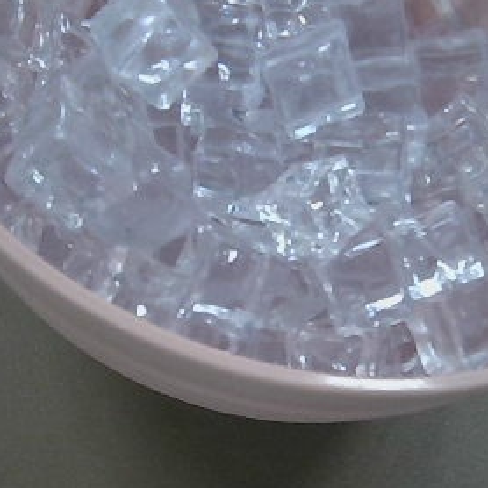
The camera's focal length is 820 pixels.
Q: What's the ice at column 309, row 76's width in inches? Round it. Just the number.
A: 1
